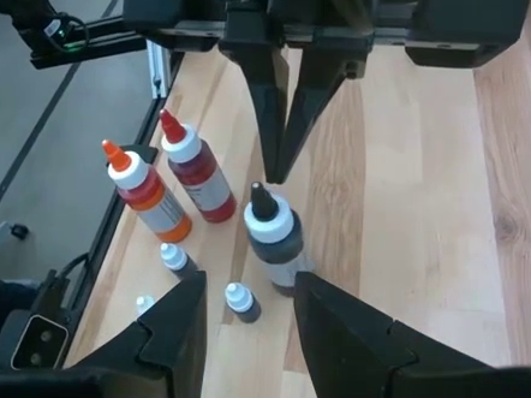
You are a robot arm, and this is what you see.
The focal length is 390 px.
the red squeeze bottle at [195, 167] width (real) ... 3.2 centimeters
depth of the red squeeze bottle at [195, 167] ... 29.6 centimeters
